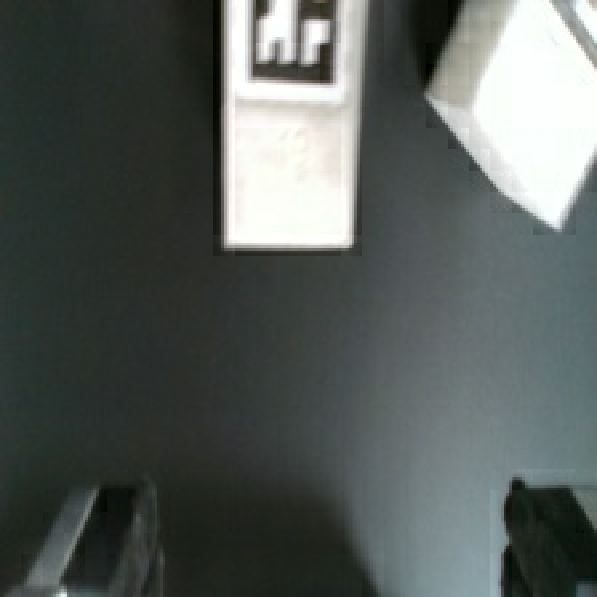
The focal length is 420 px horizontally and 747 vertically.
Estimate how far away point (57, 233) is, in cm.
12.6
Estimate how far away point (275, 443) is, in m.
0.143
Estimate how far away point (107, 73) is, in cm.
11.9
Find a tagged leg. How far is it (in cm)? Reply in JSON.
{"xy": [289, 134], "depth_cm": 9.6}
